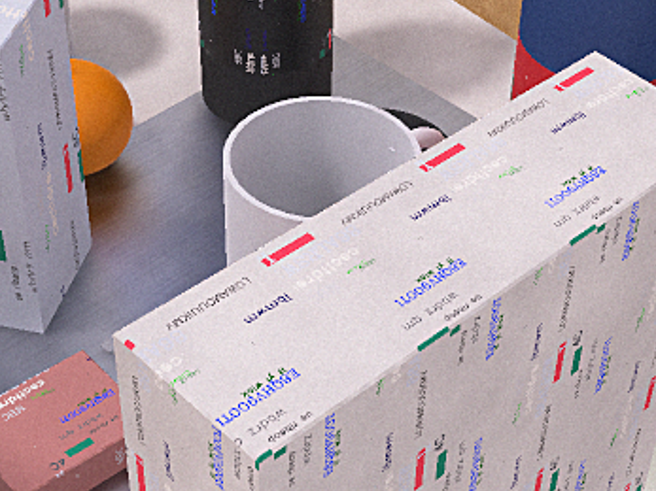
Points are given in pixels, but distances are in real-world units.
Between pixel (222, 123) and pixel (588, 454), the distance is 42 cm.
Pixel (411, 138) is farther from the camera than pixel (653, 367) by 20 cm.
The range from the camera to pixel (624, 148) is 43 cm.
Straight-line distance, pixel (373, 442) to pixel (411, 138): 33 cm.
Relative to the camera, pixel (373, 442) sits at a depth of 38 cm.
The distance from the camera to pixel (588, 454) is 49 cm.
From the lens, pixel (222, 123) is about 86 cm away.
